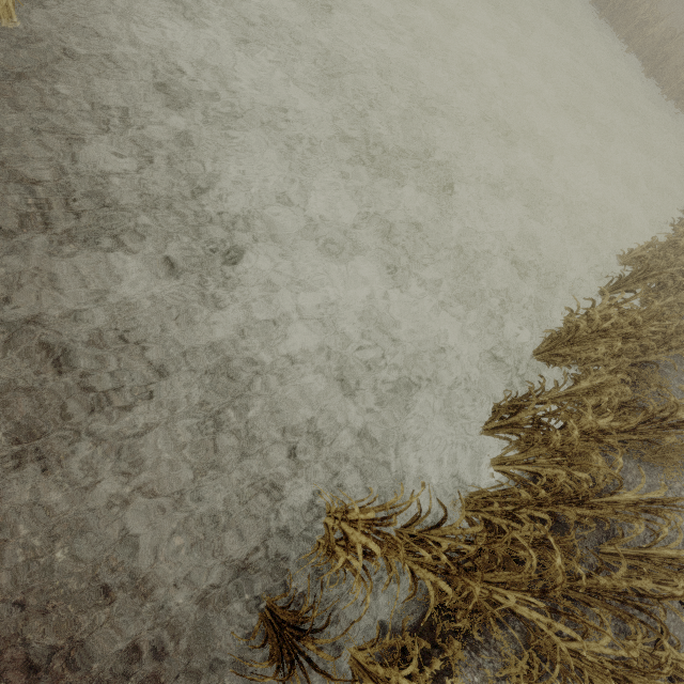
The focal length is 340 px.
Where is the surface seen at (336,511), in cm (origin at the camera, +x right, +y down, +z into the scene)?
(-7, 194, 392)

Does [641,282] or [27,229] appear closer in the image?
[27,229]

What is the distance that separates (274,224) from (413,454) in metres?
4.05

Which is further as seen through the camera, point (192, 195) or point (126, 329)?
point (192, 195)

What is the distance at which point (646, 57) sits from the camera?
18844 millimetres

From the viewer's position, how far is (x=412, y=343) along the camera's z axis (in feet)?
18.6

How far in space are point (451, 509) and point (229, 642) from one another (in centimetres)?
313

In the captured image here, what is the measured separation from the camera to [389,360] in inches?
211

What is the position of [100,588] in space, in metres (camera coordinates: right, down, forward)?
(-2.19, 2.23, 3.10)

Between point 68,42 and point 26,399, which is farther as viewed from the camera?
point 68,42

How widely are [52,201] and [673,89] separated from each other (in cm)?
2718

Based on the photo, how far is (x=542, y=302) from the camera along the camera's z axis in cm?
771

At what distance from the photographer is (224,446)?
3945mm

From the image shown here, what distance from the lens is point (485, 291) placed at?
6992 millimetres

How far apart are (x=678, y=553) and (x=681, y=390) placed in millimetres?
4956

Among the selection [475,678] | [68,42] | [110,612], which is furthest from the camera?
[68,42]

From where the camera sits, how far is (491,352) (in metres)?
6.42

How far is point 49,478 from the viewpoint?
3211 mm

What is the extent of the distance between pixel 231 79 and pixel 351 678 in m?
8.70

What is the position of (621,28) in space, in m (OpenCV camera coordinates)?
(14.89, -16.71, 18.22)

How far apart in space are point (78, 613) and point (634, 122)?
78.4 feet

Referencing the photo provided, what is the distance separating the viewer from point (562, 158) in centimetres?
1112

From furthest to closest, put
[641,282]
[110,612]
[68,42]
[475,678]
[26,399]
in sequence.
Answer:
[641,282], [68,42], [475,678], [26,399], [110,612]
